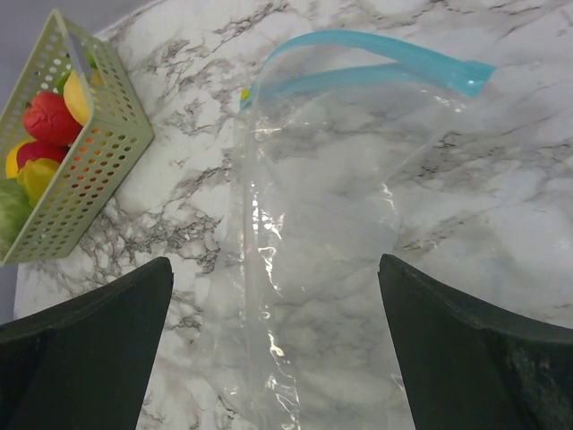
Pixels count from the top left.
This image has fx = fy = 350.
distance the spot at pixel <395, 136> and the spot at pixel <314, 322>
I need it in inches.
6.4in
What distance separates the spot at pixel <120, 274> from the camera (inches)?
17.9in
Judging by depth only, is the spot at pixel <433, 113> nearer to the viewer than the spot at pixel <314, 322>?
yes
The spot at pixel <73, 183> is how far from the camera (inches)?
16.7in
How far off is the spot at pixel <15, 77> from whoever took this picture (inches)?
26.9in
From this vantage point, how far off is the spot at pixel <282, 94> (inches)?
13.1in
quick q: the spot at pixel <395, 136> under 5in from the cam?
no
